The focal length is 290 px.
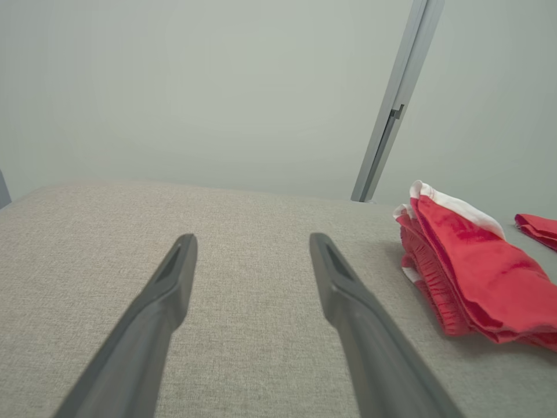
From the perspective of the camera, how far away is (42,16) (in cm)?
51.7

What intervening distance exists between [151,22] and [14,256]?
1.715ft

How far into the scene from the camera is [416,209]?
0.971 ft

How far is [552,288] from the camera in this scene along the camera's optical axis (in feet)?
0.855

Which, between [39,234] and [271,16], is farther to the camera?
[271,16]

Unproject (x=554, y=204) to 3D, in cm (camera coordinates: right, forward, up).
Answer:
(85.3, 91.2, 1.4)

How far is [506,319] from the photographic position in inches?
8.42

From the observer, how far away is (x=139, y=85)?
2.020 ft

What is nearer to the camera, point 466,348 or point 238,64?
point 466,348

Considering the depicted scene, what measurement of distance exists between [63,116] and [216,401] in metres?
0.722

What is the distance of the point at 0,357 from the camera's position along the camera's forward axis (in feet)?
0.580

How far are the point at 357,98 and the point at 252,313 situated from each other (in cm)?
61.1

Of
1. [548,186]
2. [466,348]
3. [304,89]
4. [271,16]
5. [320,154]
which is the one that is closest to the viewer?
[466,348]

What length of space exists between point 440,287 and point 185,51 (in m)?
0.626

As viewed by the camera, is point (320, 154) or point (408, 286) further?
point (320, 154)

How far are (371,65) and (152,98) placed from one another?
50.4 centimetres

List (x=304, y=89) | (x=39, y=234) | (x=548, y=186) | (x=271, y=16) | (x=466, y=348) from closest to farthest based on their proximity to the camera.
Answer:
(x=466, y=348) < (x=39, y=234) < (x=271, y=16) < (x=304, y=89) < (x=548, y=186)

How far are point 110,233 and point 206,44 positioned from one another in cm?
47.6

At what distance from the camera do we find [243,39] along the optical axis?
60.2 centimetres

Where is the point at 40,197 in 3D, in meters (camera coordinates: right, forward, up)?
(-0.330, 0.373, 0.016)

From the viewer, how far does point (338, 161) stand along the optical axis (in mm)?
771

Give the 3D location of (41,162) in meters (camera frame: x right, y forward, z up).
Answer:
(-0.595, 0.673, 0.117)

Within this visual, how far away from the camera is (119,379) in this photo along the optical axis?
55 mm
